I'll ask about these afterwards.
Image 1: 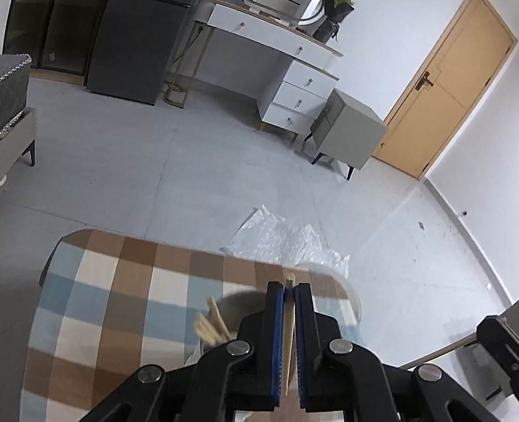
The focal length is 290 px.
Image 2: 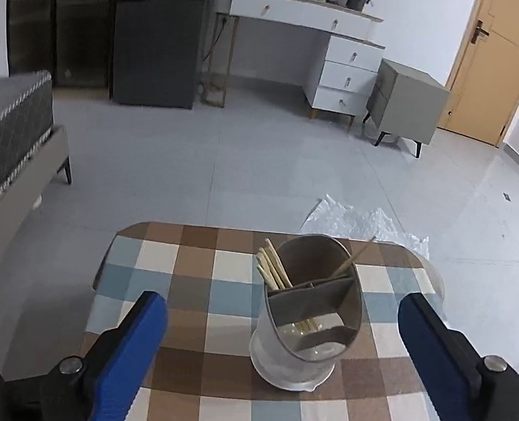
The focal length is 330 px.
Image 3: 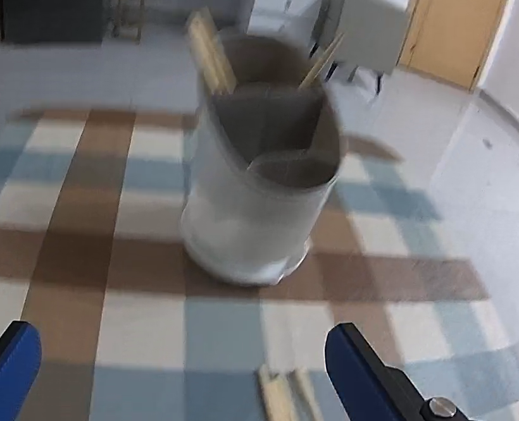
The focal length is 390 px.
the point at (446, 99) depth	236.9cm
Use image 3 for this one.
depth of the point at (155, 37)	181.7cm
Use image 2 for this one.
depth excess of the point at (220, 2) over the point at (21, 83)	65.0cm
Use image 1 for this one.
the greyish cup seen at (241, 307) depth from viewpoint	28.2cm
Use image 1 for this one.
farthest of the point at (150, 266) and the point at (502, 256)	the point at (502, 256)
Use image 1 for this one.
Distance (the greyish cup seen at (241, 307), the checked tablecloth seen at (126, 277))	23.9cm
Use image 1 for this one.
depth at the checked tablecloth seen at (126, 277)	41.6cm
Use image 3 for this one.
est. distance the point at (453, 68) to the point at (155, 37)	227.5cm
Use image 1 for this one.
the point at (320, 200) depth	158.3cm
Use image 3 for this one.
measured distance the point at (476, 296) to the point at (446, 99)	238.0cm
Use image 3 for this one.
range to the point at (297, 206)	27.1cm
